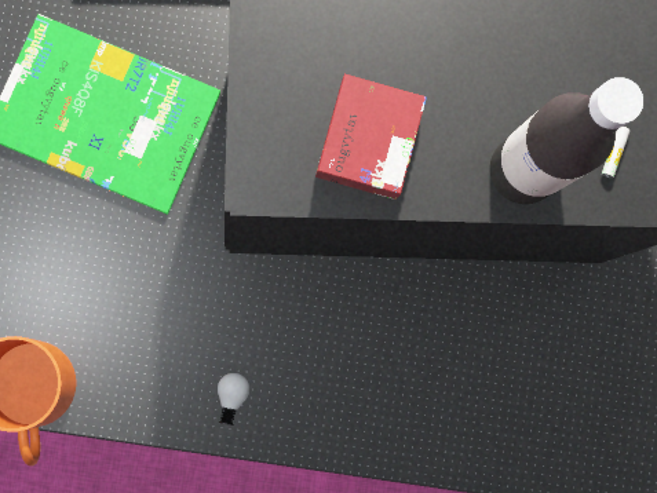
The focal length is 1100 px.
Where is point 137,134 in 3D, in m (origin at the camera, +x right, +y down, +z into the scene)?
(-0.206, -0.121, 1.182)

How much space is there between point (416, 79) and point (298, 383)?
0.383m

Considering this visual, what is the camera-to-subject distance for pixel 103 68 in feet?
3.898

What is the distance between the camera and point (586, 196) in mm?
953

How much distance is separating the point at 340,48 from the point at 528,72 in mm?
163

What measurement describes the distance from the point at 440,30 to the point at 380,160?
135 millimetres

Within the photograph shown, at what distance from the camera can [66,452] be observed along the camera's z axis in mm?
1775

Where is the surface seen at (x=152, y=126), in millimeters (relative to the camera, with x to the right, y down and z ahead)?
(-190, -130, 1185)

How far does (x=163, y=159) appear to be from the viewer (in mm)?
1182

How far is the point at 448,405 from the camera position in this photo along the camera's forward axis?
1190 millimetres

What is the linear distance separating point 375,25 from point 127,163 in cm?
35.3

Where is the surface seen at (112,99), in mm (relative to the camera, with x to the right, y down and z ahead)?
(-233, -158, 1185)

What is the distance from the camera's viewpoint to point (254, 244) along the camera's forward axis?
111.1cm

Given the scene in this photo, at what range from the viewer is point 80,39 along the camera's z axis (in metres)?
1.190

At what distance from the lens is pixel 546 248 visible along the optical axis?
1107 millimetres

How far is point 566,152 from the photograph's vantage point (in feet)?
2.595

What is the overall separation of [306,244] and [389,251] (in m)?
0.096
